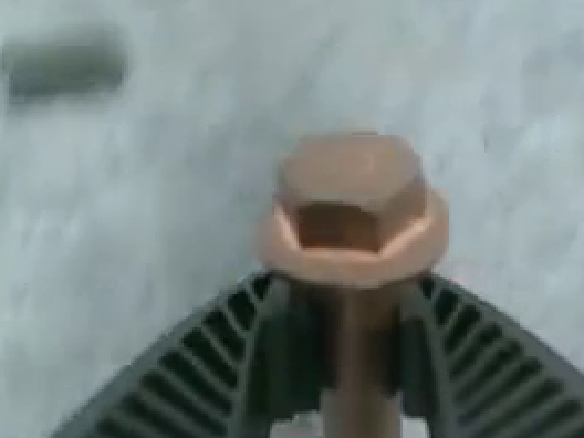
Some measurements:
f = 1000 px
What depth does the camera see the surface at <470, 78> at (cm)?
About 38 centimetres
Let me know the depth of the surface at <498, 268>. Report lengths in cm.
About 35 centimetres
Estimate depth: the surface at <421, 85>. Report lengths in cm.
About 37 centimetres
